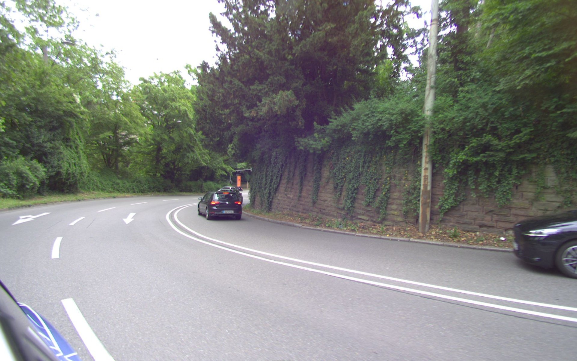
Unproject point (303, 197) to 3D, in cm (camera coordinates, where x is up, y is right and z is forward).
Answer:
(-79, 87, 1378)

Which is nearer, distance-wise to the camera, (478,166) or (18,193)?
(478,166)

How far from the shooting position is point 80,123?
23156 millimetres

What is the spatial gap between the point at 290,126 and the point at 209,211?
545 cm

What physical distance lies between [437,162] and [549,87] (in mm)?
3043

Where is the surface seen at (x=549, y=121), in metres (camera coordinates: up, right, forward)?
(1.42, 6.73, 7.59)

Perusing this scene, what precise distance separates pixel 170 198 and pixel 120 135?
8530 mm

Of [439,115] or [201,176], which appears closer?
[439,115]

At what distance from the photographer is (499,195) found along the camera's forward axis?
7.94m

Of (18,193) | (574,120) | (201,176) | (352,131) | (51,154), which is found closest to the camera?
(574,120)

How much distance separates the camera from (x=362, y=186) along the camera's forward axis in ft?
36.2

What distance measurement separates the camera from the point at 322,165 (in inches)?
502

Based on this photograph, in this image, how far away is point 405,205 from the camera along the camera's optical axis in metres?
9.78

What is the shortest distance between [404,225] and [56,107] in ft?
79.9

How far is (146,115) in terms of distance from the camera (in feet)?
129

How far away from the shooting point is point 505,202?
784cm

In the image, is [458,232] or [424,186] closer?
[458,232]

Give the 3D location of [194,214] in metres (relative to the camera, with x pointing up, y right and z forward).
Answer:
(-2.01, -5.25, 17.58)

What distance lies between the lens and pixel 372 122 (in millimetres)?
9658

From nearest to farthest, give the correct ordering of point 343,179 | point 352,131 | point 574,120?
point 574,120 < point 352,131 < point 343,179

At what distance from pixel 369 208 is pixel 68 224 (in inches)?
457

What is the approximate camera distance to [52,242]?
7871 mm

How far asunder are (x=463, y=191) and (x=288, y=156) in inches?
313
